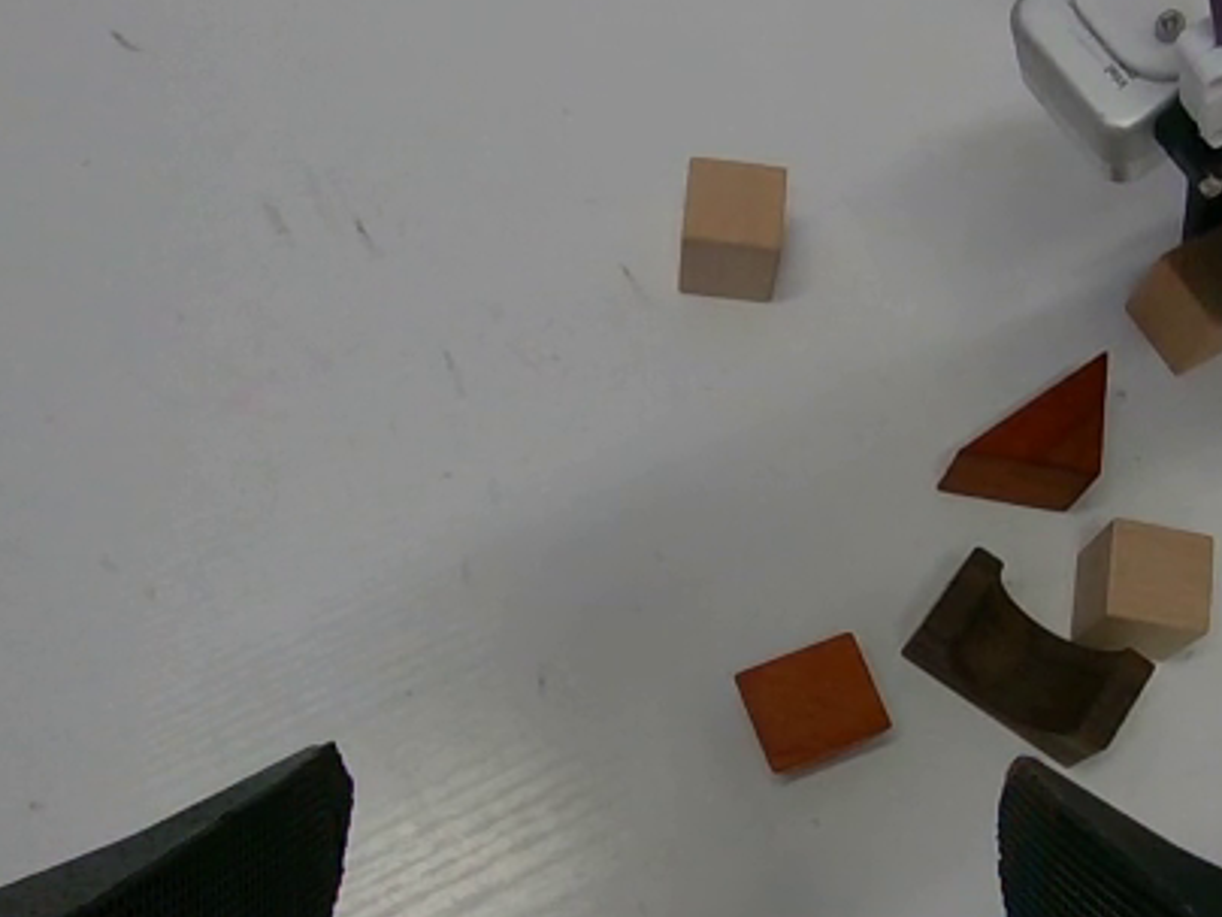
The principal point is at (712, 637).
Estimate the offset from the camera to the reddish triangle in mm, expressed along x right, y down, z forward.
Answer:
[93, -51, 341]
